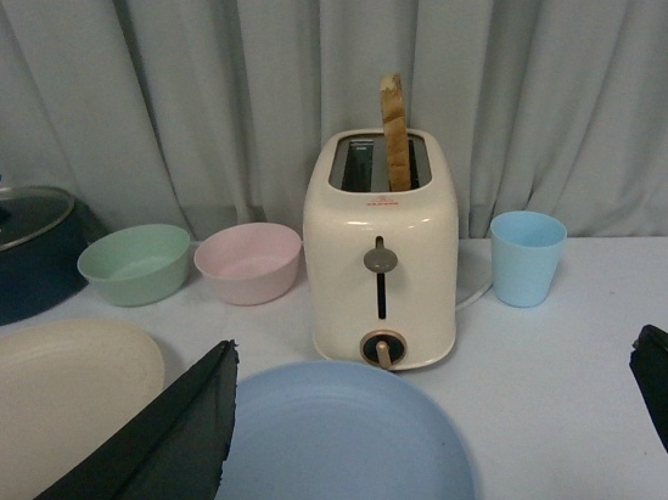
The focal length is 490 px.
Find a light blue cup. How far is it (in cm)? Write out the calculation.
Location: (526, 276)
Opposite edges: (528, 212), (528, 307)
Span in the image = 307 − 212 = 95 px
Physical span ≈ 10.1 cm
Distance from the camera = focal length × physical span ÷ span in the image = 490 × 10.1 ÷ 95 = 52.1 cm
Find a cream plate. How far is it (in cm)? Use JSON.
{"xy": [68, 381], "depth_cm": 43.4}
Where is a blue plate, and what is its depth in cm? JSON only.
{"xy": [340, 440], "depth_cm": 37.0}
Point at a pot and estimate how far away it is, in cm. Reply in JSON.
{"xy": [37, 241], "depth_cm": 49.3}
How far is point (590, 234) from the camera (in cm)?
62.3
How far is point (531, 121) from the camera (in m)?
0.517
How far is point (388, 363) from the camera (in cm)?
40.0
